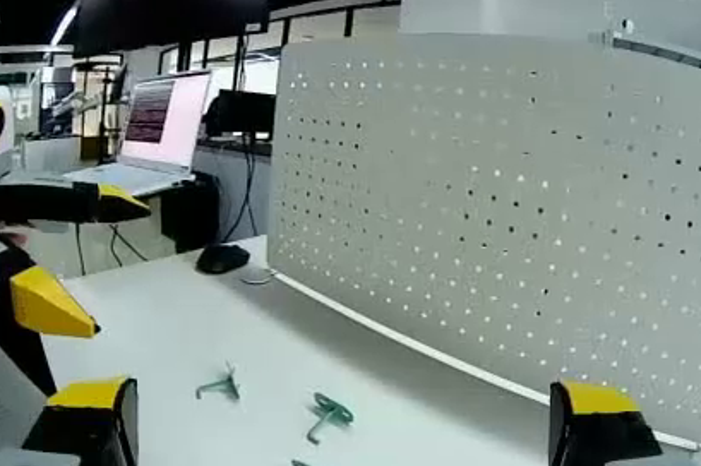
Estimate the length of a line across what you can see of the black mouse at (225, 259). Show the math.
Actual size ≈ 9.0 cm
Edges: (197, 259), (249, 259)
Size in pixels = 249 − 197 = 52 px
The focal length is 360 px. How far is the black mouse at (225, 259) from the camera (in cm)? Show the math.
Depth = focal length × actual size ÷ size in pixels = 360 × 9.0 ÷ 52 = 62.3 cm
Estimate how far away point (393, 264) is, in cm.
43.1
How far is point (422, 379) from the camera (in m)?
0.367
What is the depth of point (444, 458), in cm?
25.5
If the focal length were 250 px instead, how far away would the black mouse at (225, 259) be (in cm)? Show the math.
Depth = focal length × actual size ÷ size in pixels = 250 × 9.0 ÷ 52 = 43.3 cm
